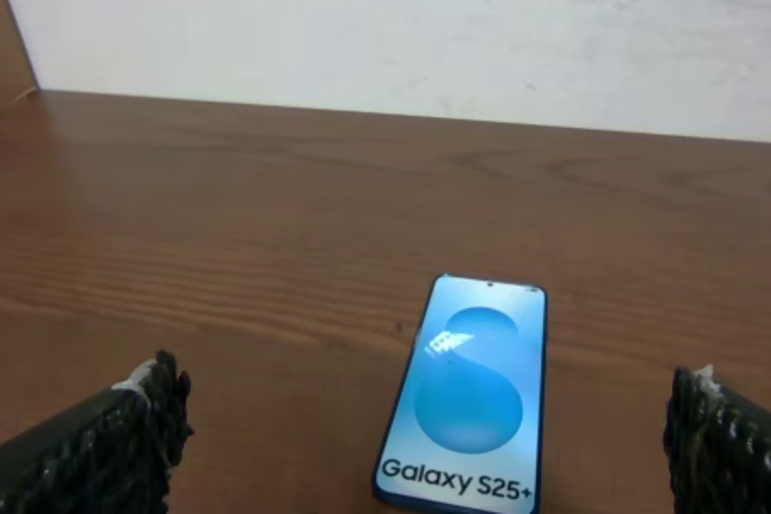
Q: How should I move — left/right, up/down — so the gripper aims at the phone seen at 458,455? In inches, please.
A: 0.5 in to the right and 5.8 in down
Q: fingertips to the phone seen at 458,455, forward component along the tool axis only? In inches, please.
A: 4.4 in
